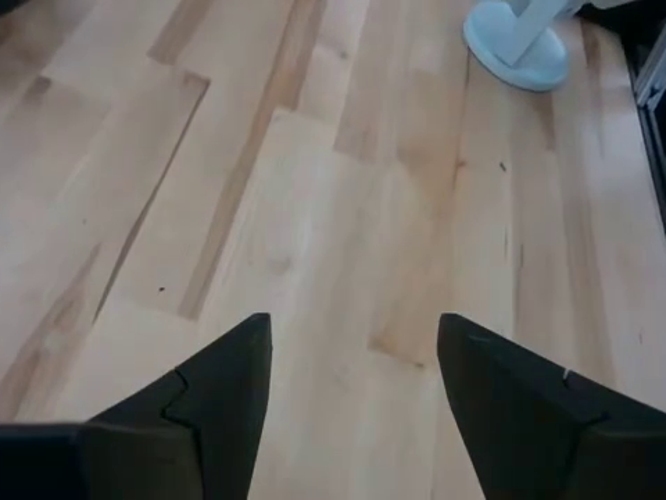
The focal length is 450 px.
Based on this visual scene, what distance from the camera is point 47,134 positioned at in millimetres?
233

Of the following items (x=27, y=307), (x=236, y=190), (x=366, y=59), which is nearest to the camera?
(x=27, y=307)

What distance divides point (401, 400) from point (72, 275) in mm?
170

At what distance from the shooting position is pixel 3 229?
0.669ft

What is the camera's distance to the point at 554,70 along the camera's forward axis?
0.401 meters

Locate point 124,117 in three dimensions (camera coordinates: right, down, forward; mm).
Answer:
(-120, -76, 253)

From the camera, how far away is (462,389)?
92 mm

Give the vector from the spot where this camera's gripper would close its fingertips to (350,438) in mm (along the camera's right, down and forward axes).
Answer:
(2, 69, 103)

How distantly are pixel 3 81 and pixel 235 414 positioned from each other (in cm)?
26.3

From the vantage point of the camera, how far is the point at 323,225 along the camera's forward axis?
0.263 metres

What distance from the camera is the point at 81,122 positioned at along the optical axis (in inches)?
9.54

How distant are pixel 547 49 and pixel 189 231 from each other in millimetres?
359

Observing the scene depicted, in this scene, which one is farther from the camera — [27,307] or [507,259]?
[507,259]

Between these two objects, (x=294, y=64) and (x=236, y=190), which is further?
(x=294, y=64)

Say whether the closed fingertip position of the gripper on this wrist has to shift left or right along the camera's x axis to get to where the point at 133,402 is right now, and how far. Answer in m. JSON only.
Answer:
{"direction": "left", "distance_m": 0.034}

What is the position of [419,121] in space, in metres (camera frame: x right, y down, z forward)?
(0.063, -0.093, 0.330)

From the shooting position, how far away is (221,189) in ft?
0.826

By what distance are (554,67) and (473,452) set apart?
408 mm

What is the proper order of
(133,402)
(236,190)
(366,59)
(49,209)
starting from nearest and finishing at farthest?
(133,402), (49,209), (236,190), (366,59)

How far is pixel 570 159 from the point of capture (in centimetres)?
36.6

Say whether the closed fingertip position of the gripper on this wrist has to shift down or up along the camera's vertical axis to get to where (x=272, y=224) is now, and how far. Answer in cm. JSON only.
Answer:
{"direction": "up", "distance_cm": 3.5}

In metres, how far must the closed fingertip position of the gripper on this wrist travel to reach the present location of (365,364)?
0.127

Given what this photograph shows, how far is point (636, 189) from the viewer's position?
1.229 ft

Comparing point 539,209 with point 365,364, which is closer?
point 365,364

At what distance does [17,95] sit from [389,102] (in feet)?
0.764

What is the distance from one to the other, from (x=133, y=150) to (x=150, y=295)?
0.086 metres

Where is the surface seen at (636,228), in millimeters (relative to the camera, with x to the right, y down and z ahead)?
(233, -17, 352)
